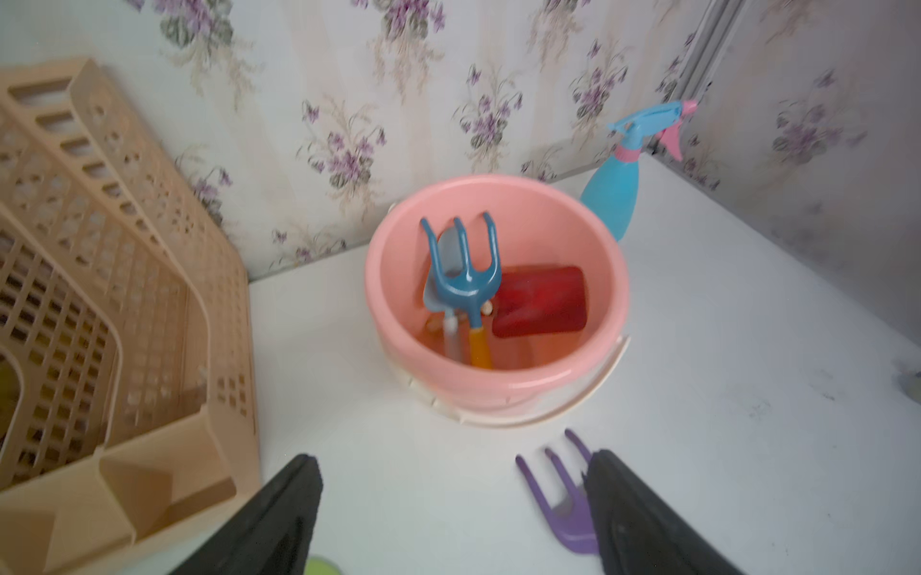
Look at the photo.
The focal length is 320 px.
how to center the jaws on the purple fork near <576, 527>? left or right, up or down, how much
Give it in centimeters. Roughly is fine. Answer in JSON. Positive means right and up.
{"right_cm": 11, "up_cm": -23}
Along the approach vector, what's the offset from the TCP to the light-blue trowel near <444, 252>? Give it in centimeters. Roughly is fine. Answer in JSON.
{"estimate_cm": 25}
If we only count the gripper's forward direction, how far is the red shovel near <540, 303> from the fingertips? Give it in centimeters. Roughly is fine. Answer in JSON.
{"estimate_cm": 21}
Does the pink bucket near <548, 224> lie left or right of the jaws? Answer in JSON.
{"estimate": "right"}
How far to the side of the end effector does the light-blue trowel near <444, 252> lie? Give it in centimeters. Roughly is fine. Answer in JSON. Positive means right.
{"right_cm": -1}
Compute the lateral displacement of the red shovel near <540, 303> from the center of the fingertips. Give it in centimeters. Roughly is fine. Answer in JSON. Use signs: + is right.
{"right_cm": 8}
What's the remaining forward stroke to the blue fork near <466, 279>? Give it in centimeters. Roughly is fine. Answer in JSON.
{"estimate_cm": 23}
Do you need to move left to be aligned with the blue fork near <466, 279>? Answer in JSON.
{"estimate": false}
